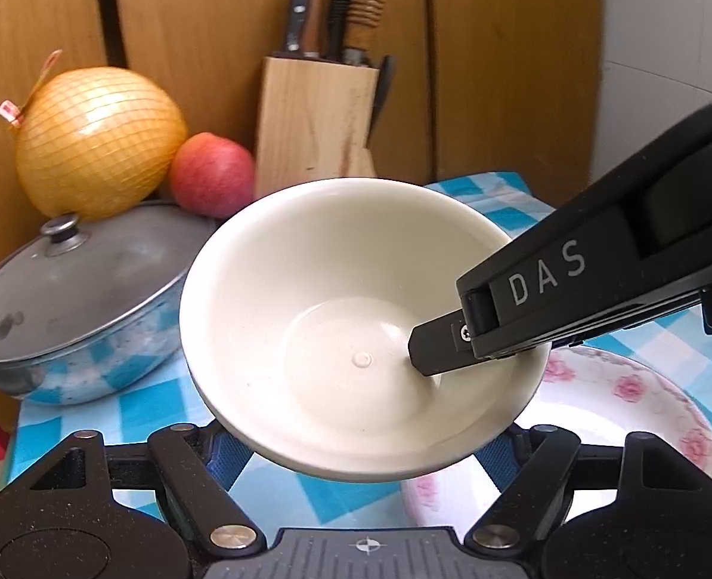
Tell me if the bowl near (345, 316) is farther away than the point at (293, 450). Yes or no? -> Yes.
What distance separates the point at (434, 350) from the camera? Tell me briefly. -> Around 140 mm.
Can you see whether the point at (153, 271) or the point at (388, 206) is farther from the camera? Tell me briefly. -> The point at (153, 271) is more distant.
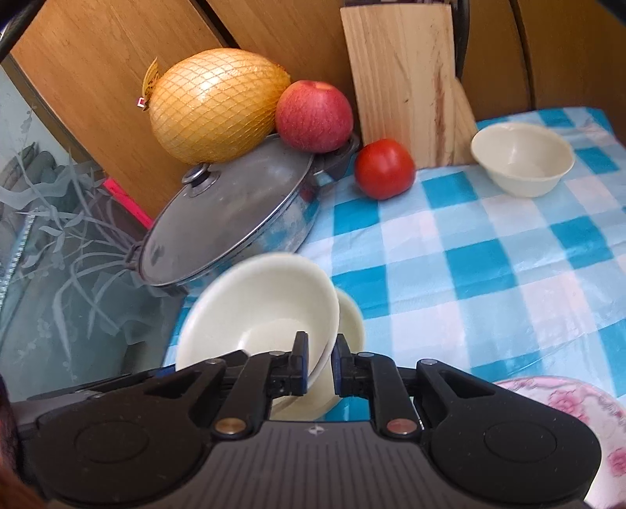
Tell me if the blue checked cloth near (489, 274) is farther away than the small cream bowl near (522, 157). Yes or no? -> No.
What distance separates the point at (341, 142) from the camera? Tell me briefly. -> Around 274 mm.
Can you see whether the point at (119, 348) or the point at (445, 315) is farther from the camera? Tell me briefly. -> The point at (119, 348) is more distant.
